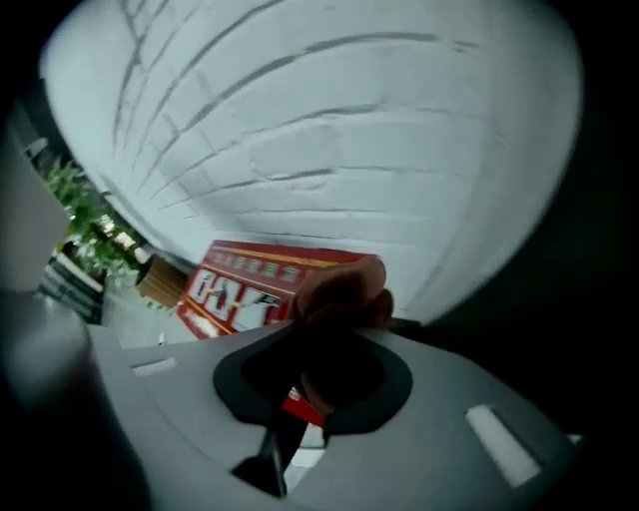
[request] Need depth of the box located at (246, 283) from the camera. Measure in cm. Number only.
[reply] 20.7
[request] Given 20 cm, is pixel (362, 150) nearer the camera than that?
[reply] yes
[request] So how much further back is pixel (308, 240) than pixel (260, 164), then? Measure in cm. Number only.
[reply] 10.8
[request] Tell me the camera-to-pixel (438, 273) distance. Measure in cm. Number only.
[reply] 23.7
